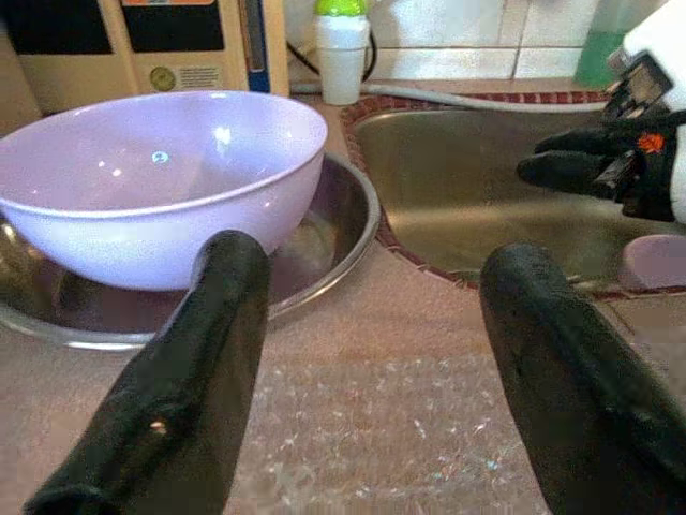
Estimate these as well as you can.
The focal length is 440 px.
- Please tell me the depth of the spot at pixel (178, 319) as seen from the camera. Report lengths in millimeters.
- 71 millimeters
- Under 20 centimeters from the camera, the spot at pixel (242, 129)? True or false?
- false
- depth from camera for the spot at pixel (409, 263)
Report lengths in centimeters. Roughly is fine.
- 23 centimeters
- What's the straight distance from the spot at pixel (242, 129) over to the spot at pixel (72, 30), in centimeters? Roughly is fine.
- 19 centimeters
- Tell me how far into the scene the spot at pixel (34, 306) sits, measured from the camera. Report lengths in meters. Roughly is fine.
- 0.17 meters
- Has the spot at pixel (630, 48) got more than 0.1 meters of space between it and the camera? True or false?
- true
